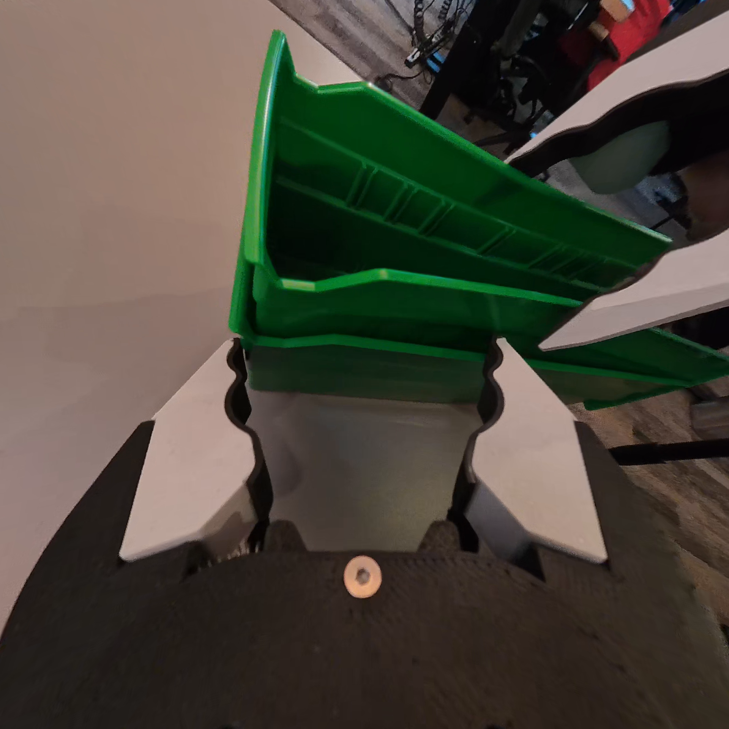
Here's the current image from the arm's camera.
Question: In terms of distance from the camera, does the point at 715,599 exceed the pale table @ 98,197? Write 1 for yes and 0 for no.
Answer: 1

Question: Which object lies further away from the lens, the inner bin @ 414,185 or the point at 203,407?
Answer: The inner bin @ 414,185.

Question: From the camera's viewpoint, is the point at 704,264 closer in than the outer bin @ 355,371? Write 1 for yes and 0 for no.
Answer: 1

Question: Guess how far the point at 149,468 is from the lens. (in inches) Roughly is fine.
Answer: Roughly 3 in.

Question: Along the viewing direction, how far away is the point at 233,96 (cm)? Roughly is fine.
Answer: Roughly 28 cm.

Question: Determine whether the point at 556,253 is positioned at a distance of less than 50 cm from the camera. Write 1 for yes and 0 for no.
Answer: 1

